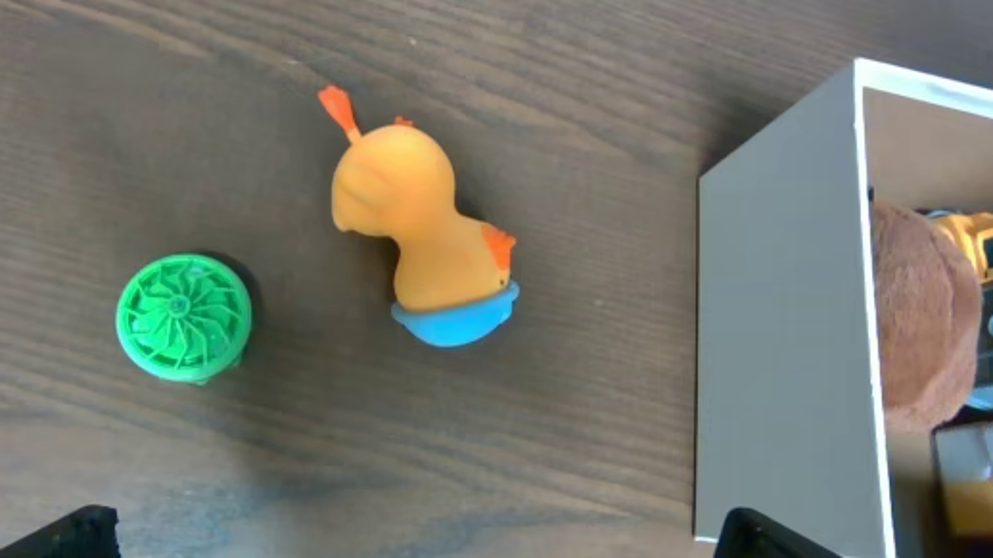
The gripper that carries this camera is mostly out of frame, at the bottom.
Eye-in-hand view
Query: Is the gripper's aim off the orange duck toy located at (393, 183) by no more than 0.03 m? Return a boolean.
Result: True
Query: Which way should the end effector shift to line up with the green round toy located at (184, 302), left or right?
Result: left
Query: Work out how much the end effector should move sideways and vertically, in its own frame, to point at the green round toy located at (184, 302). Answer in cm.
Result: left 8.8, down 2.9
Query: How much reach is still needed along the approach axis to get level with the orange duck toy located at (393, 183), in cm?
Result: 17.9
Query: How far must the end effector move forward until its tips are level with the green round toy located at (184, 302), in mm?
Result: 153
